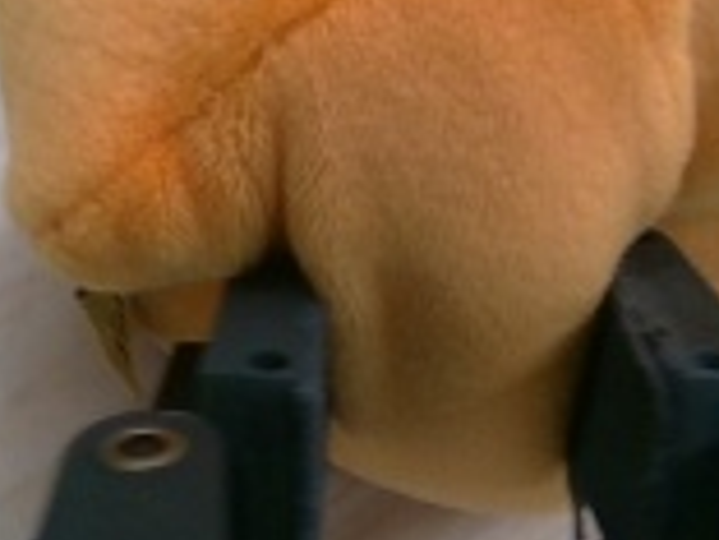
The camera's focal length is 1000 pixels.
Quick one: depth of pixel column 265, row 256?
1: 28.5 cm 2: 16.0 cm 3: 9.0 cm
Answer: 3
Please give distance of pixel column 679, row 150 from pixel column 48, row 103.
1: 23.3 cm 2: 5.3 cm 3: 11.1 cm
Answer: 2
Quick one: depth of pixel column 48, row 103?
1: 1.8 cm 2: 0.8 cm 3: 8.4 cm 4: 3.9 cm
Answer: 3
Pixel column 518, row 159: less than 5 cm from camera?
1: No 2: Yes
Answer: 1
